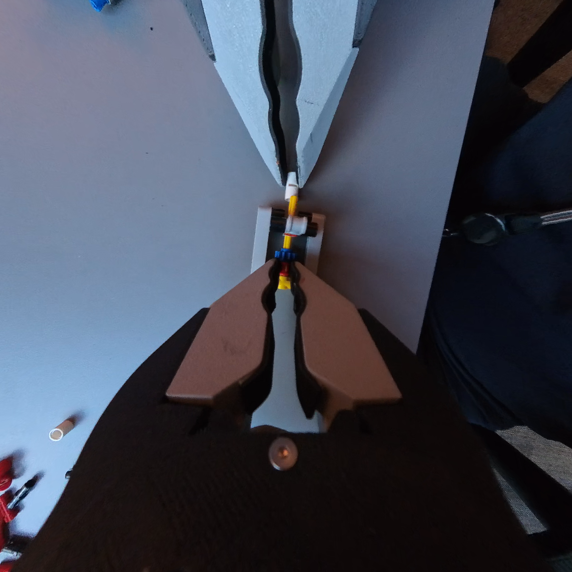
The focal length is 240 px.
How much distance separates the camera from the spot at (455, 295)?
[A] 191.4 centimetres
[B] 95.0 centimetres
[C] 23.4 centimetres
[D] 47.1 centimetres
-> C
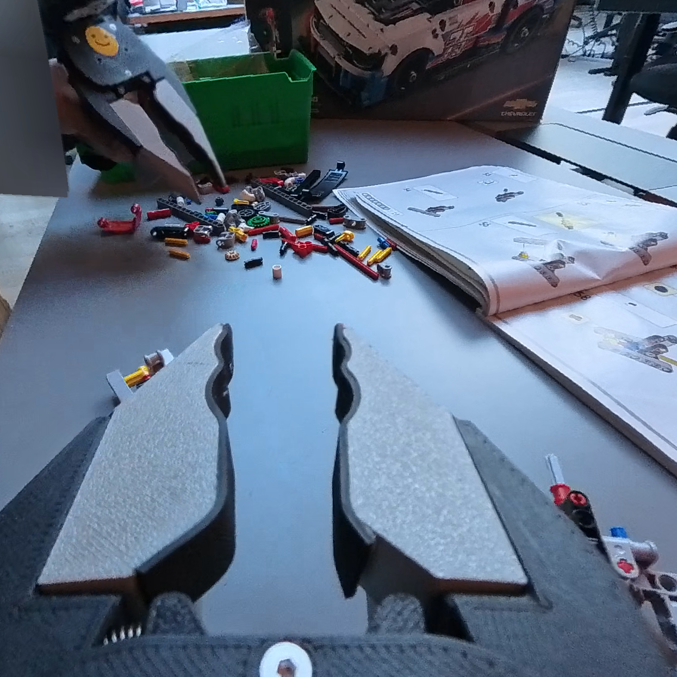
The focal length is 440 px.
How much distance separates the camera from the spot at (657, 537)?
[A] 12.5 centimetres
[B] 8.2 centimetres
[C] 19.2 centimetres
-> C
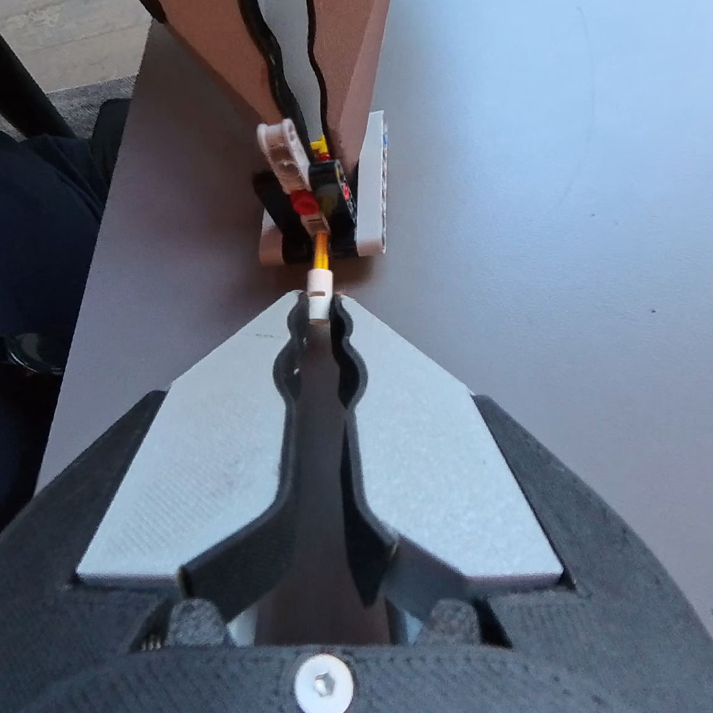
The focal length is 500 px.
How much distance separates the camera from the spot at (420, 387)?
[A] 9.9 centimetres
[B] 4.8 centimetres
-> A
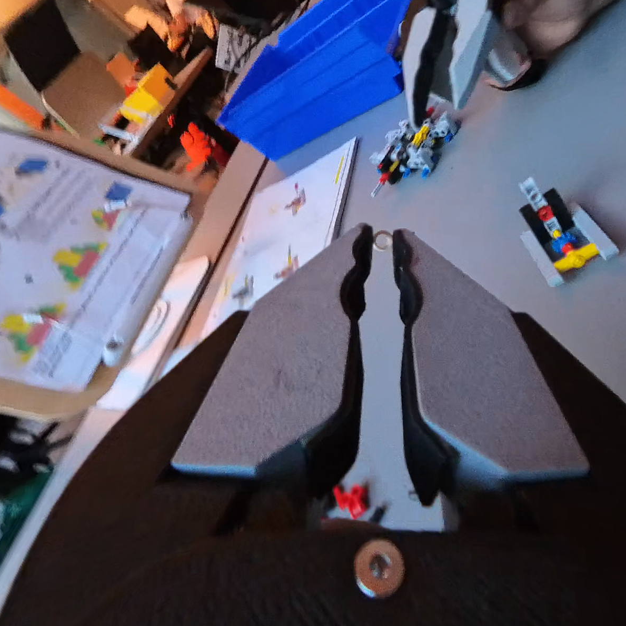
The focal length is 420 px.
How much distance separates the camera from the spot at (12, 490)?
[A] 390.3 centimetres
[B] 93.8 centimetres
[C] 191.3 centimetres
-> C
